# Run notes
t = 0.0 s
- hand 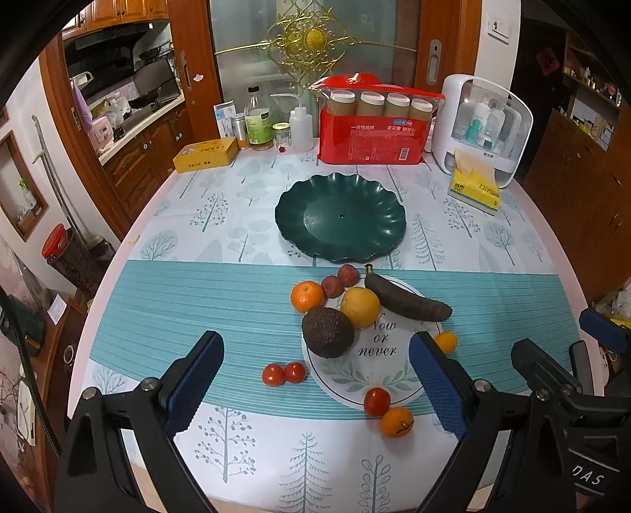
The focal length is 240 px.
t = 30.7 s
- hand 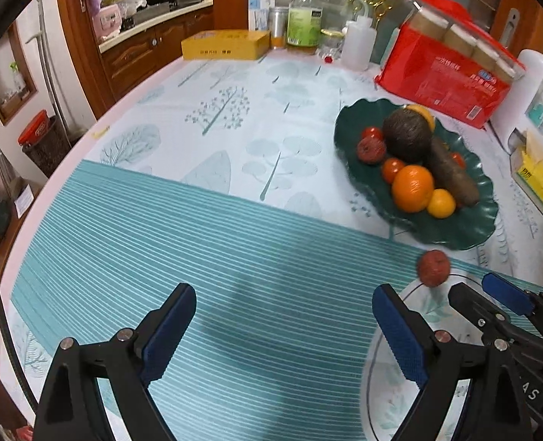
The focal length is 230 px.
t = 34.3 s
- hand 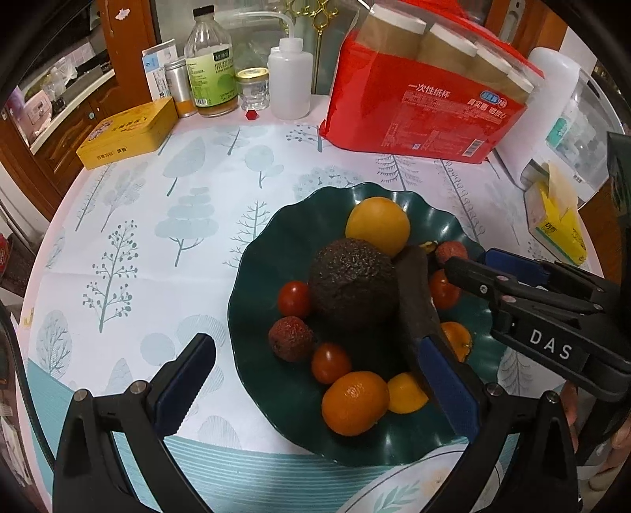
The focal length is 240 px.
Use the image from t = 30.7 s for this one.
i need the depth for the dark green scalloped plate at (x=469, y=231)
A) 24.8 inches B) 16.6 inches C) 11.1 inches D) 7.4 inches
D) 7.4 inches
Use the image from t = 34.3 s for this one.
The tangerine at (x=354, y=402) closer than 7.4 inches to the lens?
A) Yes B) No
A) Yes
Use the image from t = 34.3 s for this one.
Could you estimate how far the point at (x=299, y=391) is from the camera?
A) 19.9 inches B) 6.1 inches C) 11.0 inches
B) 6.1 inches
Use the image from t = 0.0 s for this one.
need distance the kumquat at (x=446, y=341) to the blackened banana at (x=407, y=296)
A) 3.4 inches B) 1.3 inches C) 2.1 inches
A) 3.4 inches
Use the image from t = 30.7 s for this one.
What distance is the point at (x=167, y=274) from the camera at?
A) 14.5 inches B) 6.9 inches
B) 6.9 inches
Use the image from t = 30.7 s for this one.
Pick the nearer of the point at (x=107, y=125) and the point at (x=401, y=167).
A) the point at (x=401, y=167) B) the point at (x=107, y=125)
A) the point at (x=401, y=167)
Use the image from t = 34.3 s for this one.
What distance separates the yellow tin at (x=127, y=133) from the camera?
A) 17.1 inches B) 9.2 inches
B) 9.2 inches
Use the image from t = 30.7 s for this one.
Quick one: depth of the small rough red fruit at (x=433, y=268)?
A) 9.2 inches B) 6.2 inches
B) 6.2 inches
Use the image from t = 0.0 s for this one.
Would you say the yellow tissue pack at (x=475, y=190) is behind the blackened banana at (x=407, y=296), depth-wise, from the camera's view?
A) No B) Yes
B) Yes
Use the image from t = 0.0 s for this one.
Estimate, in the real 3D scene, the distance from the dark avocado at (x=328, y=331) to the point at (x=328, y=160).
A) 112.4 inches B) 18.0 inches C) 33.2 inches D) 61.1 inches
B) 18.0 inches
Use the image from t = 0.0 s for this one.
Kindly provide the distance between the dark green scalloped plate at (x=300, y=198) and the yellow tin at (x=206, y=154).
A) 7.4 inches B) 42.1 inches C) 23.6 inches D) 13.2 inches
D) 13.2 inches
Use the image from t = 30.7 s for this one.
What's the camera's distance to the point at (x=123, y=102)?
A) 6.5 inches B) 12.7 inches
B) 12.7 inches
